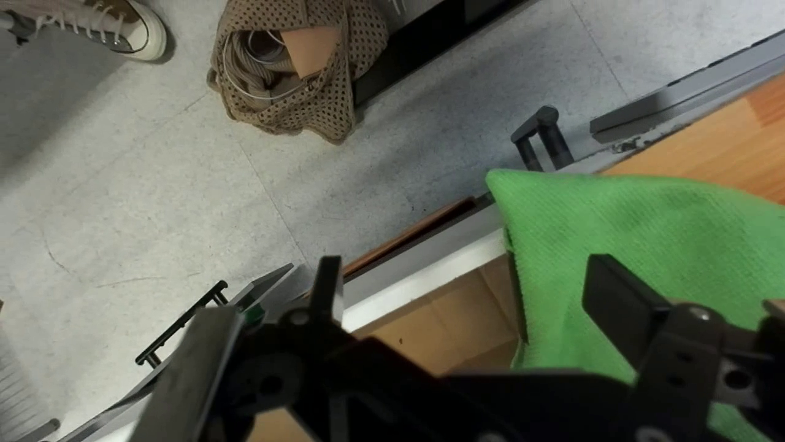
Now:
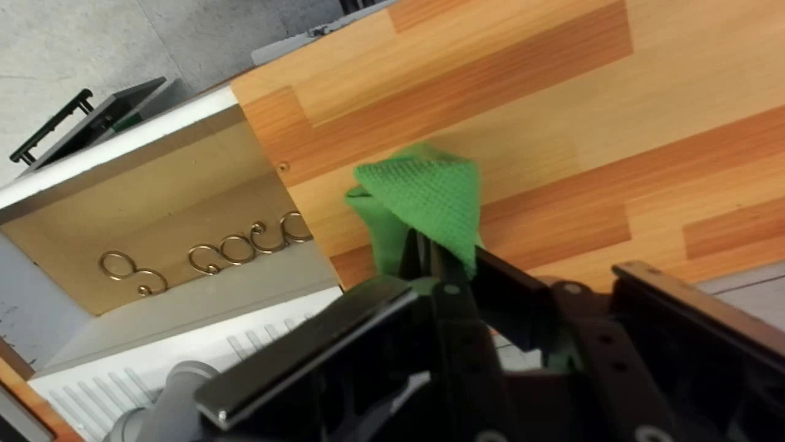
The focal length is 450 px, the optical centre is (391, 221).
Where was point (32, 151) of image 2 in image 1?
[158, 351]
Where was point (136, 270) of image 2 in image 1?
out of view
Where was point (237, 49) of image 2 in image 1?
[362, 230]
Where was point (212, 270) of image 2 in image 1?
out of view
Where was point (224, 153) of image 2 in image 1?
[439, 325]
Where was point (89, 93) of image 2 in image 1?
[225, 284]
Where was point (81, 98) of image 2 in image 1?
[216, 290]
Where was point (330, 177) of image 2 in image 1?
hidden
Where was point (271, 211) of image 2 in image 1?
hidden
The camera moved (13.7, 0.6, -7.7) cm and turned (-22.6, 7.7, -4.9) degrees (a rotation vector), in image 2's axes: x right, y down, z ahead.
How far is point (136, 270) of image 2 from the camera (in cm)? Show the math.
In image 1: out of view, so can't triangulate
Estimated depth ≈ 47.1 cm
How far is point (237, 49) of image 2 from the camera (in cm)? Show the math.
In image 1: (362, 230)
Lens distortion: small
Corrected for the turn = (362, 230) rotated by (22.6, -7.7, 4.9) degrees = (302, 37)
Disparity in x = 302 − 237 = 65 px
Pixels from centre = 302 − 391 = -89 px
Depth = (focal length × move right − pixels from centre × move ahead) ÷ disparity = (450 × 13.7 − (-89) × (-7.7)) ÷ 65 = (6165 − 685.3) ÷ 65 = 5479.7 ÷ 65 = 84.3 cm
